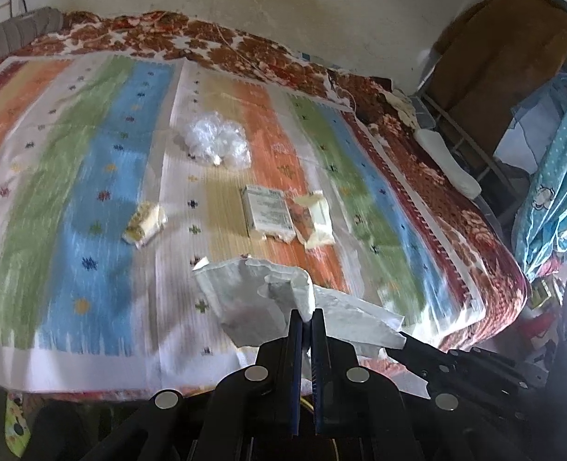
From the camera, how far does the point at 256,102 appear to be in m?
0.76

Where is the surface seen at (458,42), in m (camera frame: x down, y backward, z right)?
(-0.948, -0.972, 0.818)

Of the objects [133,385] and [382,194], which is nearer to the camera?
[133,385]

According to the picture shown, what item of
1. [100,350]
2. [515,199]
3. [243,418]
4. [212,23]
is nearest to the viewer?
[243,418]

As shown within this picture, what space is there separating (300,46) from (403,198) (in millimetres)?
866

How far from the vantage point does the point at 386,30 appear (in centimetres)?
104.9

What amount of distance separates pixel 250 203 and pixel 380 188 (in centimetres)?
41.3

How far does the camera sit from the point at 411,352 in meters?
0.17

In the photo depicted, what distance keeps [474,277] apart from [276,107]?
727mm

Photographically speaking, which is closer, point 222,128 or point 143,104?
point 222,128

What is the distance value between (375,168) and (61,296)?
799 millimetres

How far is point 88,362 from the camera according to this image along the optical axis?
22.8cm

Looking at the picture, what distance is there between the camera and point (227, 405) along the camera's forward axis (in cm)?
6.2

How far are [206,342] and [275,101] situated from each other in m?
0.74

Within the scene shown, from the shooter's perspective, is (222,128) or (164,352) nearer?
(164,352)

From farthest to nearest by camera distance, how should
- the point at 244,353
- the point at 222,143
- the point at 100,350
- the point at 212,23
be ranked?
the point at 212,23
the point at 222,143
the point at 244,353
the point at 100,350

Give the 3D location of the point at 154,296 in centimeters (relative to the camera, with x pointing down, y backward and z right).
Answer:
(7.4, -30.3, -15.1)

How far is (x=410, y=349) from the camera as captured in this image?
6.73 inches

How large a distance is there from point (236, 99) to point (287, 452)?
2.668ft

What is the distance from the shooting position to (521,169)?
0.95m

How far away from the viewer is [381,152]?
0.91 m

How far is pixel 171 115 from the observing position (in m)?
0.55

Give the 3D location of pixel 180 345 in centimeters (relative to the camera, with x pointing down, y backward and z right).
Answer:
(12.5, -28.4, -11.6)
